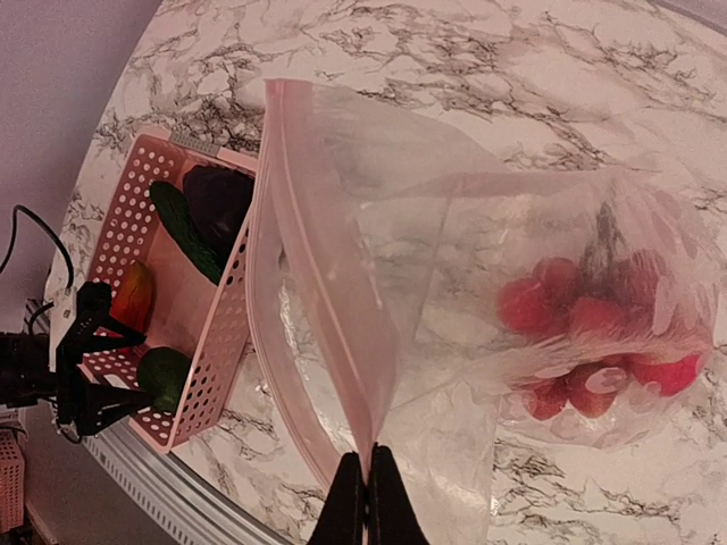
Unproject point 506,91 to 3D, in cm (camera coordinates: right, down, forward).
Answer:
(14.3, -16.8, 32.5)

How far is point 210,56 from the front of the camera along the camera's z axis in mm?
467

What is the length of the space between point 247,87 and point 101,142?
0.315 metres

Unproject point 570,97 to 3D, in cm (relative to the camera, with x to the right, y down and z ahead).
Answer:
(20.2, -16.0, 30.2)

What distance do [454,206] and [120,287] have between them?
386 mm

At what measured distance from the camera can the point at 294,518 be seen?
0.357m

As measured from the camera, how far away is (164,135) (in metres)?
0.361

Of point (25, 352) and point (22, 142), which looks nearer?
point (25, 352)

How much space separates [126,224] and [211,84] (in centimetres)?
21.3

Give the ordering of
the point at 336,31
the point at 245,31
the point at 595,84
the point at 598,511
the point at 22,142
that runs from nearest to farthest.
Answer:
the point at 598,511 → the point at 595,84 → the point at 336,31 → the point at 245,31 → the point at 22,142

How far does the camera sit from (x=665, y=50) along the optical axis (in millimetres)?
266

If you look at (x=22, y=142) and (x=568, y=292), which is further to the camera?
(x=22, y=142)

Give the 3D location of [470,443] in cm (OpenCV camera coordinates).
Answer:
(9.5, 14.2, 28.9)

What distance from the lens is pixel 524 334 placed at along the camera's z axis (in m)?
0.275

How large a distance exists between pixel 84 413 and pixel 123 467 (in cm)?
26.1

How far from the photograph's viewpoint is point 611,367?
0.241 m

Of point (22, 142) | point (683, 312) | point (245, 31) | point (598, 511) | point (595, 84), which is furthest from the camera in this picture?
point (22, 142)

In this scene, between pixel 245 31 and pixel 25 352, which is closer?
pixel 25 352

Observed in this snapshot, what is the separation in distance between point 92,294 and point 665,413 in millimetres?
490

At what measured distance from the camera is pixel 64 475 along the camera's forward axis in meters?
0.526

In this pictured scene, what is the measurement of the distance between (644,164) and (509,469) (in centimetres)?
29.6

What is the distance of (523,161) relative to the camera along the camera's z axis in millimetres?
315

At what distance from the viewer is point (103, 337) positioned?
36.8cm
